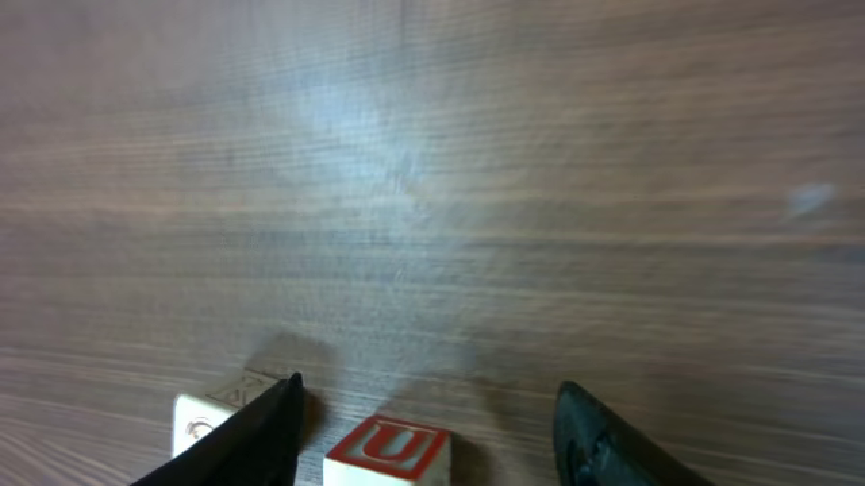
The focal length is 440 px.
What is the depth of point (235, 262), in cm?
17.4
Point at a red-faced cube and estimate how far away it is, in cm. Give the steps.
Location: (392, 452)
Endpoints: (331, 450), (449, 450)
Apparent size = 449 - 331 = 118 px
Physical size ≈ 3.6 cm
Distance from the camera = focal length · physical size / apparent size = 440 · 3.6 / 118 = 13.4 cm
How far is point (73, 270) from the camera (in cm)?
21.6
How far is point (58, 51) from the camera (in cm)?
21.2
